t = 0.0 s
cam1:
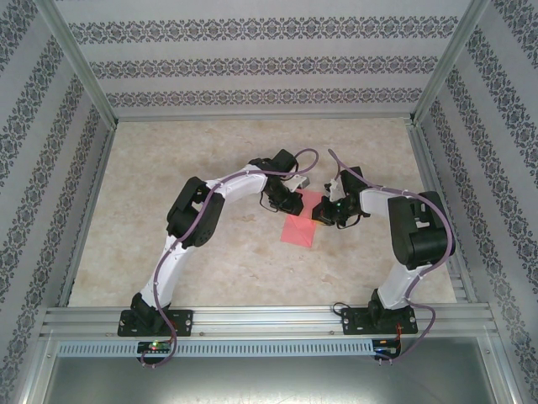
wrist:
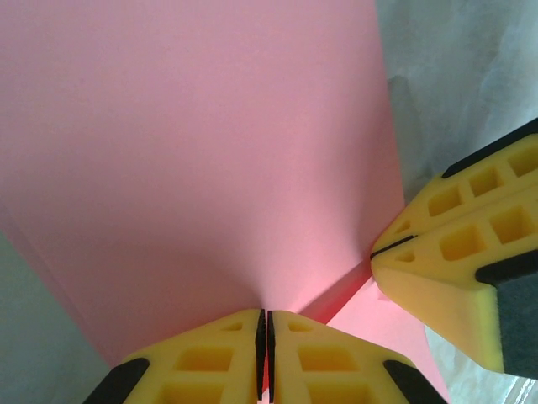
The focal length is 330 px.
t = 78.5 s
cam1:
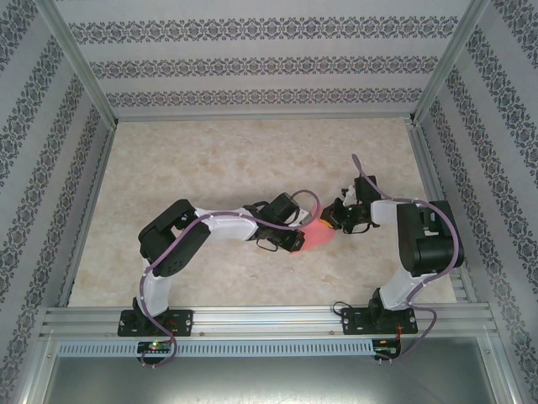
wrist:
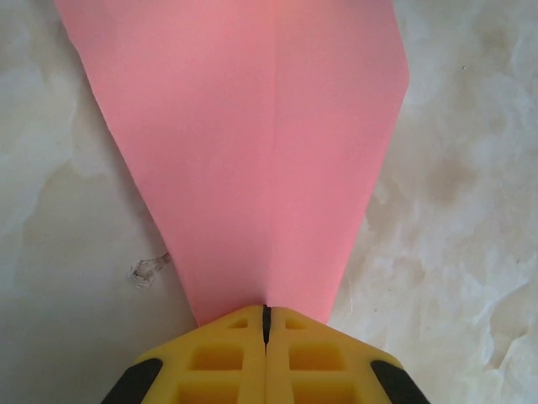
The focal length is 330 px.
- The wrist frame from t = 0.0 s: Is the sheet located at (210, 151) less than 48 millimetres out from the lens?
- no
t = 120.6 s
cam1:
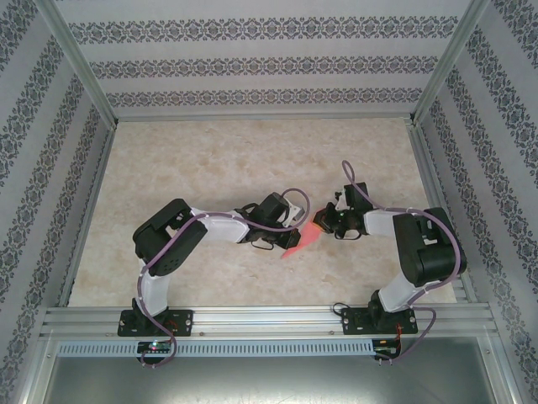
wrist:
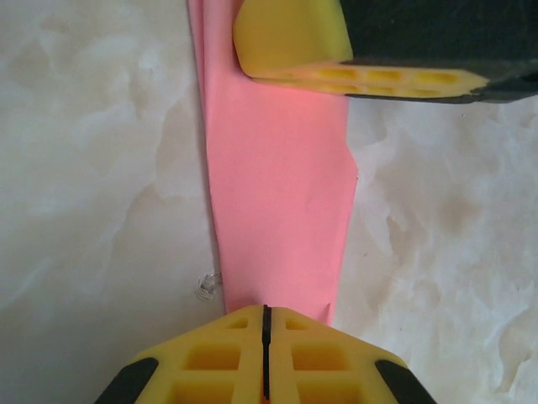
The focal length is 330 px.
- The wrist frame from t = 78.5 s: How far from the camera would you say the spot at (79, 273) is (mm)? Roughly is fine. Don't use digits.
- seventy-five millimetres
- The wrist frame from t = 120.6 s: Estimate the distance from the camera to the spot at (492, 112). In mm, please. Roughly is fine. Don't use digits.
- one hundred seventy-one millimetres
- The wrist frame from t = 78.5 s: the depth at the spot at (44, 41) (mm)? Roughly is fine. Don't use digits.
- seventy-two millimetres
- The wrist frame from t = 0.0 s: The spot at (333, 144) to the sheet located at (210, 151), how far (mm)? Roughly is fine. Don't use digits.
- thirty-nine millimetres
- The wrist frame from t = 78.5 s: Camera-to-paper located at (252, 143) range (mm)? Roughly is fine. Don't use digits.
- ninety-three millimetres
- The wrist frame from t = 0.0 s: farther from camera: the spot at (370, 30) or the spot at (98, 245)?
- the spot at (370, 30)
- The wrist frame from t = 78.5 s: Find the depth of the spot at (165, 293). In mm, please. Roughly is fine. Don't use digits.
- eighty-four millimetres
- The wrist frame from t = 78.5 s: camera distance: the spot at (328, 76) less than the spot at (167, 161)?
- no
